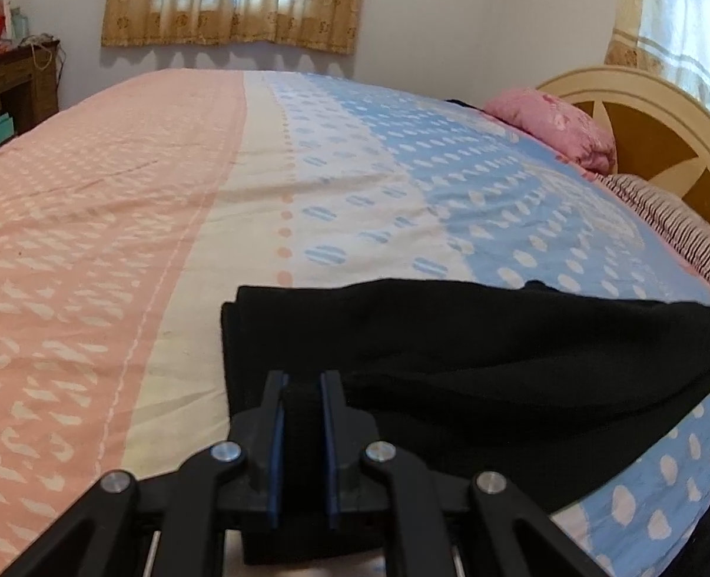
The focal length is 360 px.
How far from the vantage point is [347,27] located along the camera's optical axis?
1.785 m

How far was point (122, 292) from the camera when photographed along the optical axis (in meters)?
0.173

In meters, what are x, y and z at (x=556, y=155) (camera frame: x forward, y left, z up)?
(1.041, -0.709, 0.447)

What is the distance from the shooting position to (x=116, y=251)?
200mm

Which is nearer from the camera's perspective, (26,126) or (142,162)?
(142,162)

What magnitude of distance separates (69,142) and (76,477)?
45.4cm

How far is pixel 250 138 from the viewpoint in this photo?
0.455 meters

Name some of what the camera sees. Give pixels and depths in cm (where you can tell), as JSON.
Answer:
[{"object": "wooden headboard", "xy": [665, 125]}, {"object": "striped pillow", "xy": [678, 225]}, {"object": "pink pillow", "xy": [553, 125], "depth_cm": 113.8}, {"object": "bed", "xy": [107, 242], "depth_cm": 20.4}, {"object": "black pants", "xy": [488, 355]}]

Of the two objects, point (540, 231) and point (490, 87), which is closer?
point (540, 231)

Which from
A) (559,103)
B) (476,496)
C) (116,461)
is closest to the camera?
(476,496)

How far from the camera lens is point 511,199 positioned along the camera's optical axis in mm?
502

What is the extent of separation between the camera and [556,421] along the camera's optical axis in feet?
0.475

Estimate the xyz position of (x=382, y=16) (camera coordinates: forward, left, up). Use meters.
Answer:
(1.817, -0.250, 1.719)

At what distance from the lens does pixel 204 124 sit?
480 millimetres

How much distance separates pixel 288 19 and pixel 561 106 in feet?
5.125

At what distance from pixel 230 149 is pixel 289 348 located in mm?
343

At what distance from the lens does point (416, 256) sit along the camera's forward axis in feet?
0.976

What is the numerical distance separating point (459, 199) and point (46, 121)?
739 mm
